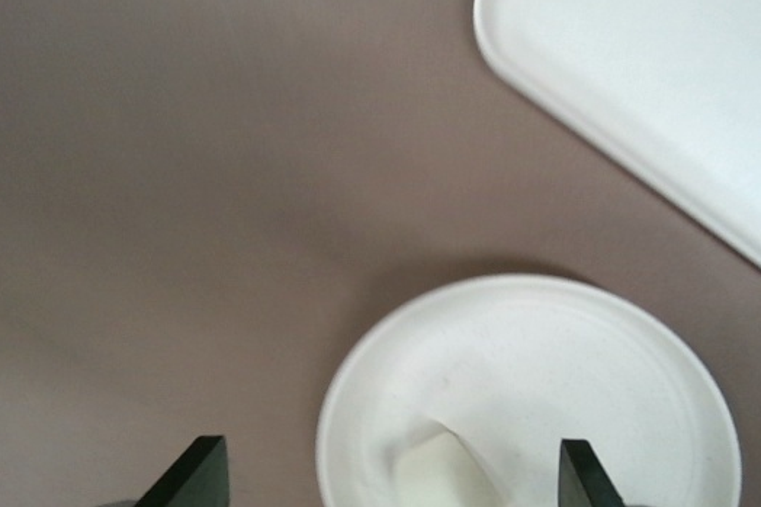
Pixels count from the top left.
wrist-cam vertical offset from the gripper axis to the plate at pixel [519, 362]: up: 0.3cm
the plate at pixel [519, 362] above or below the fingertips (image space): above
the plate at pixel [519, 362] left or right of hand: right
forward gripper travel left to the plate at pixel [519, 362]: 10.9cm
